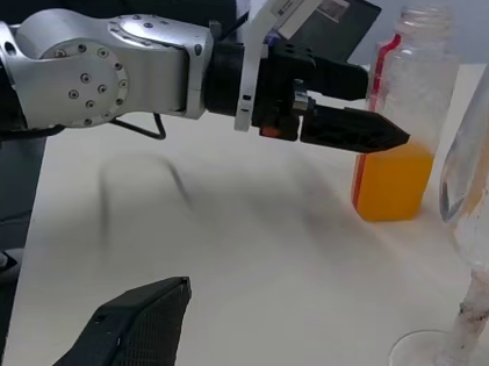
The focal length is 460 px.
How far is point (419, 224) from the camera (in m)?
0.395
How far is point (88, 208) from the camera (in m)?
0.373
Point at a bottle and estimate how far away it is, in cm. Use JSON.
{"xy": [414, 67], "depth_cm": 30.8}
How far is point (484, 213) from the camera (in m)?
0.170
